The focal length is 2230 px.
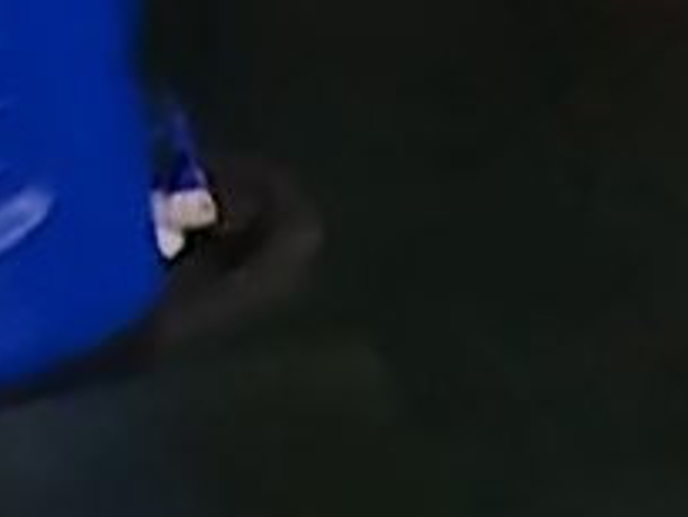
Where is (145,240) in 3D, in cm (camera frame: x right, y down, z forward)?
(-12.2, -1.1, 138.1)

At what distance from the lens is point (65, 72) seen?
1264 millimetres

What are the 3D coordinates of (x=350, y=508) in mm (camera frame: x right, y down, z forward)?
(6, 204, 1829)

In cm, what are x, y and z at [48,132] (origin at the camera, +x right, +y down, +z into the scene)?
(-16.4, -7.0, 124.3)

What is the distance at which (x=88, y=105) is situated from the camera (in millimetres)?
1288

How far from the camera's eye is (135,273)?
1.377 meters

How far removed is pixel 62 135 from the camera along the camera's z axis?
1.263 meters

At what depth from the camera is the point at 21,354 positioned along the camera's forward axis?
130.1 centimetres

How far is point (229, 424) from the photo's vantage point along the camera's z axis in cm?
170.7

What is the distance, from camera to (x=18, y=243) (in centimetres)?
123.6

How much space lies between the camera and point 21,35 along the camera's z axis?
4.009 ft

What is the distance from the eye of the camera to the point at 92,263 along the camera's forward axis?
132.4cm
